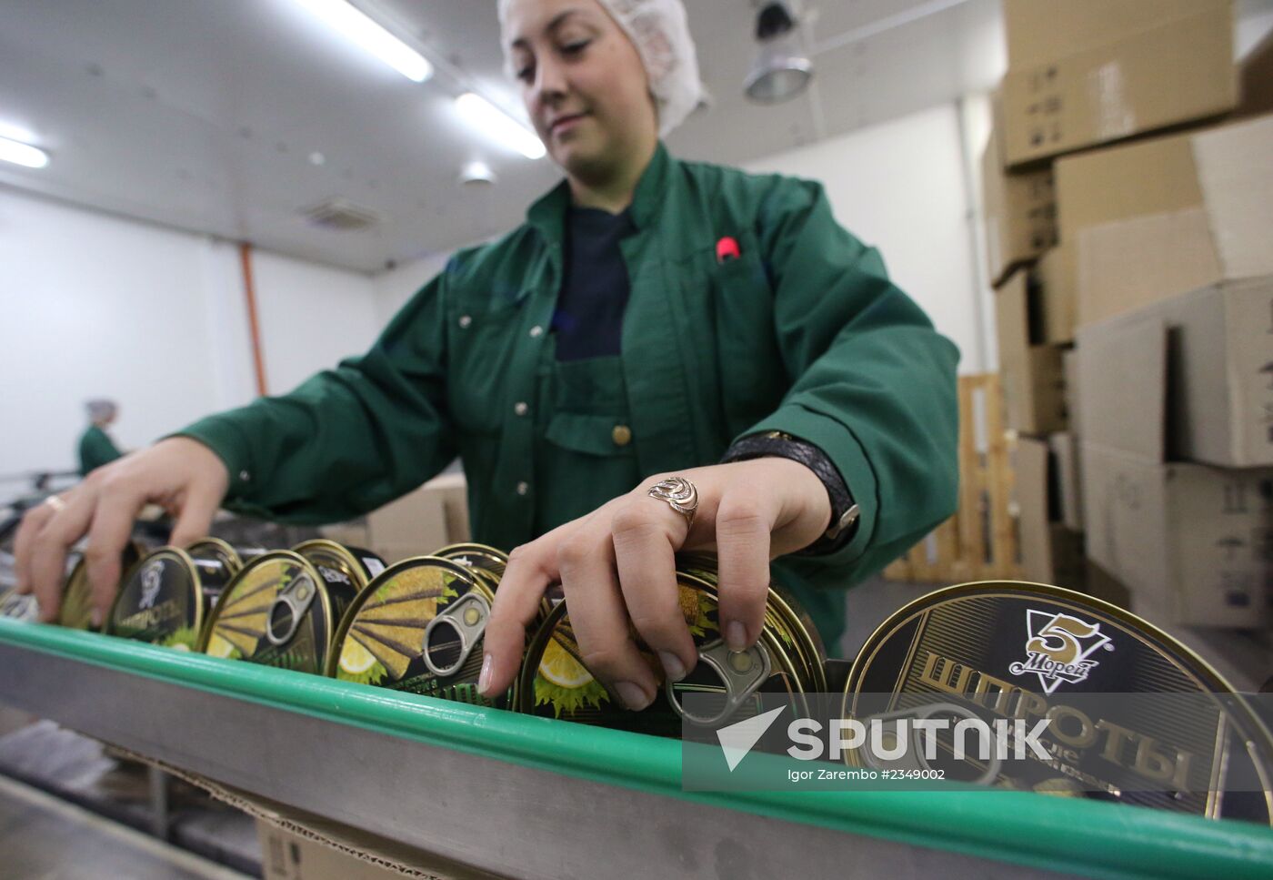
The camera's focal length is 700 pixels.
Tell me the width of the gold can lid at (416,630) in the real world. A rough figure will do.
Close to 0.09 meters.
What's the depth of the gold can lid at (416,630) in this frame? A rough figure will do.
Roughly 0.35 meters from the viewpoint.
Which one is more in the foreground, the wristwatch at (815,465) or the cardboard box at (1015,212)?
The wristwatch is closest.
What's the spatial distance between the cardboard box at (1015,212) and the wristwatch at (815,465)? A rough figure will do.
Around 1.21 meters.
